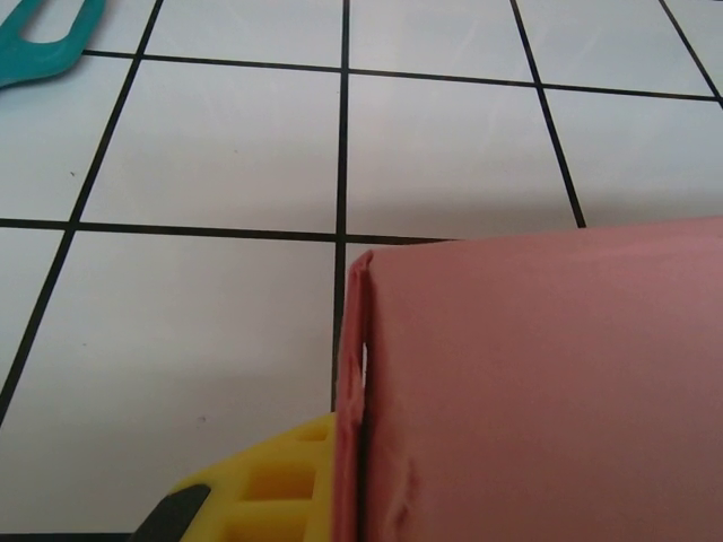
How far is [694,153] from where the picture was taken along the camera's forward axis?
0.213 m

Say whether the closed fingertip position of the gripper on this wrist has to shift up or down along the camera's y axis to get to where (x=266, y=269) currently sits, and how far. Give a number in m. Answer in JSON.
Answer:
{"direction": "up", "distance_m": 0.036}

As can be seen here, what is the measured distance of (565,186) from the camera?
7.67 inches

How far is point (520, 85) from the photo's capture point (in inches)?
8.93

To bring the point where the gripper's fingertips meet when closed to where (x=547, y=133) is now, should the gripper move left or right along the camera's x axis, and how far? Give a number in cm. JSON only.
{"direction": "right", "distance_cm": 8.8}

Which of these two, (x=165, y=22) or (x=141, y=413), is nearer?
(x=141, y=413)

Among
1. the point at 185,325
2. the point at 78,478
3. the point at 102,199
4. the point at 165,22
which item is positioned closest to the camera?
the point at 78,478

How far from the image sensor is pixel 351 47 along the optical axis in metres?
0.230

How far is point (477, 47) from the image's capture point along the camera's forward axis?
23.9 cm

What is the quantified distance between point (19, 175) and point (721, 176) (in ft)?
0.996

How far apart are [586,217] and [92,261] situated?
0.637 ft

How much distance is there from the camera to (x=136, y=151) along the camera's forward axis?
184mm

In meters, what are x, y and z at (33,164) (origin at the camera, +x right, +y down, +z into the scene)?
(-0.130, -0.044, 0.177)

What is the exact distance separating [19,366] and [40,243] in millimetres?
46

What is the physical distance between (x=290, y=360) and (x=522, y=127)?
0.507 feet

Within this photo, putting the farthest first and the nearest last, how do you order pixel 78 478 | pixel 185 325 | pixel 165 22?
1. pixel 165 22
2. pixel 185 325
3. pixel 78 478

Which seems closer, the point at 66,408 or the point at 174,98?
the point at 66,408

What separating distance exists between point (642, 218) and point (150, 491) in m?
0.209

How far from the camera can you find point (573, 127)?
214 mm

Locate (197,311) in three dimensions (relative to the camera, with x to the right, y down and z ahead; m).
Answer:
(-0.055, 0.013, 0.152)

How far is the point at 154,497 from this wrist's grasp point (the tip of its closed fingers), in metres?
0.072

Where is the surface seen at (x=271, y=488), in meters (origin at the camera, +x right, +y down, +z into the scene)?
(-0.014, 0.034, 0.071)

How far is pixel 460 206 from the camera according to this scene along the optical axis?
18.4 centimetres

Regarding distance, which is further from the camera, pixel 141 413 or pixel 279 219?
pixel 279 219

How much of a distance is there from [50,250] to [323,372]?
10.8 cm

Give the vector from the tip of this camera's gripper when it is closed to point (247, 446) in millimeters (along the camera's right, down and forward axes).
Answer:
(-35, 17, 39)

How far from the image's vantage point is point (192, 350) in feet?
0.477
